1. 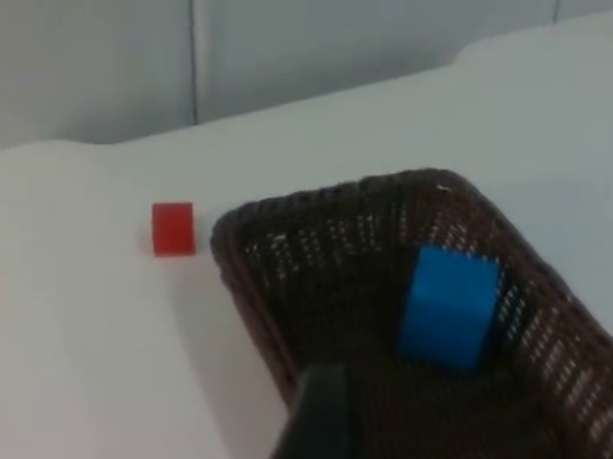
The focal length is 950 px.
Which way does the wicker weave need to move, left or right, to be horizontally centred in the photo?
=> left
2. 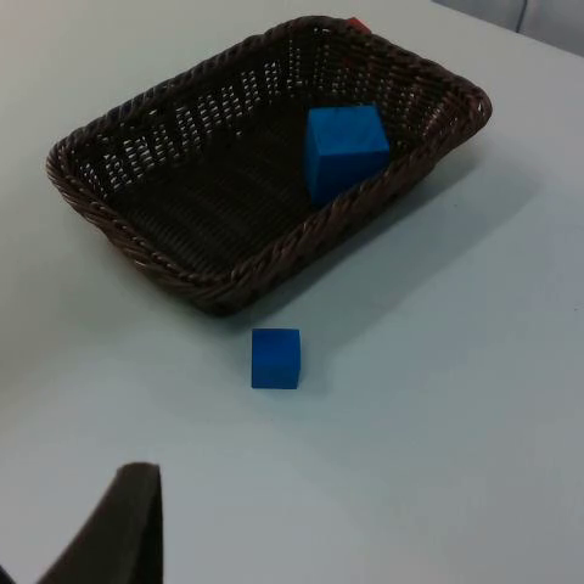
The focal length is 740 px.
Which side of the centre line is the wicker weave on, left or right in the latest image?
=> left
